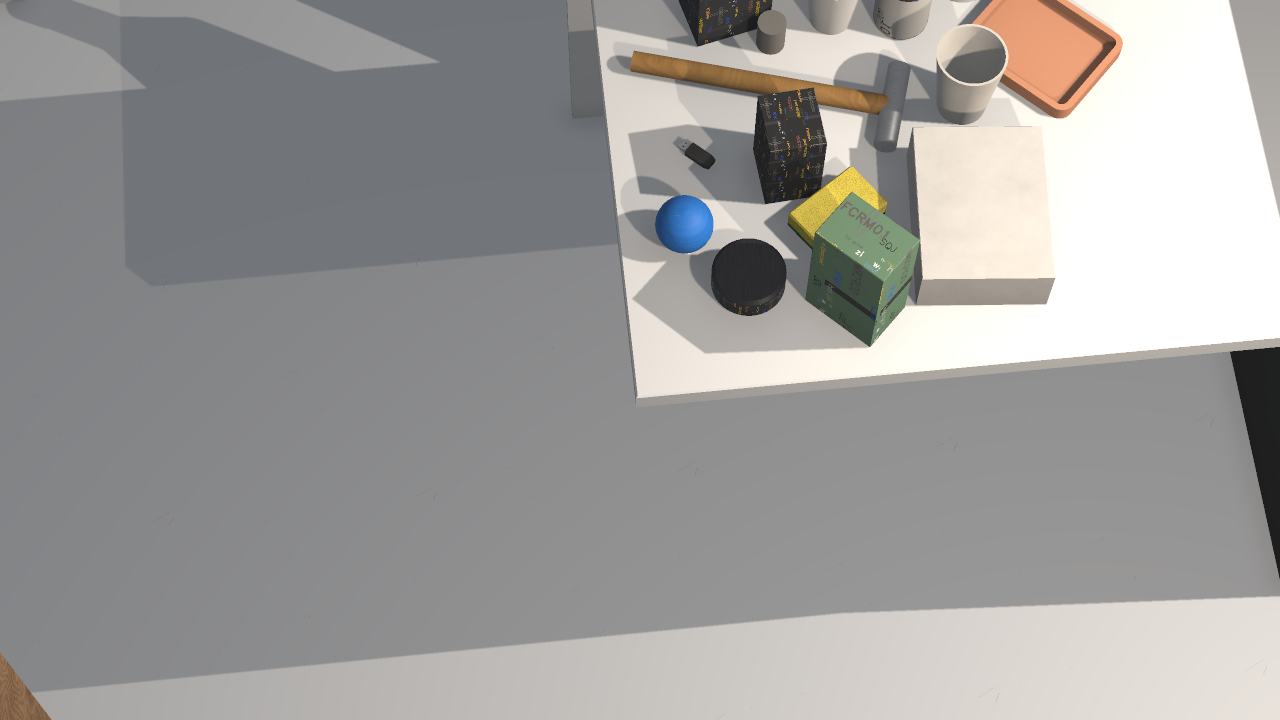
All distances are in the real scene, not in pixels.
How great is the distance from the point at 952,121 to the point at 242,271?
1394mm

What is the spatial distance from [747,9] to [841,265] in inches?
15.75

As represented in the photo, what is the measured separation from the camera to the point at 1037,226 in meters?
2.821

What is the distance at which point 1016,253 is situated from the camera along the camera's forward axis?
2807 mm

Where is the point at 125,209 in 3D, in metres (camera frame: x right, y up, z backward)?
(-0.812, 0.238, -3.968)

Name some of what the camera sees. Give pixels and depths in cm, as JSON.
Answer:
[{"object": "box", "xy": [789, 145], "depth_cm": 279.9}, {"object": "ball", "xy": [684, 224], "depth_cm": 282.8}]

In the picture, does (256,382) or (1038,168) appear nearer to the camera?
(1038,168)

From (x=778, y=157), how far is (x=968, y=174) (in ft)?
0.725

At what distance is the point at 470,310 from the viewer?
389.7 centimetres

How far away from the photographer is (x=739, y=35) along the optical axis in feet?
9.853

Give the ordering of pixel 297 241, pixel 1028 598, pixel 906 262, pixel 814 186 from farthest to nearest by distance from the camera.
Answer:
pixel 297 241
pixel 1028 598
pixel 814 186
pixel 906 262

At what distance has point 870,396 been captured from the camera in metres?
3.838

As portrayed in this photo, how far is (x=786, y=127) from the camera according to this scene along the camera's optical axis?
2808 millimetres

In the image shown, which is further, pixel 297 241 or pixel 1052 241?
pixel 297 241

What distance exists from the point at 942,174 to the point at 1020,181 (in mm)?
88

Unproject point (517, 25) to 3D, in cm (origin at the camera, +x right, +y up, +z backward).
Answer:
(-20.0, 54.7, -410.8)

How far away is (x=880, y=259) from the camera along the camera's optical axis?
2.692 m

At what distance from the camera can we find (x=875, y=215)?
271.3cm
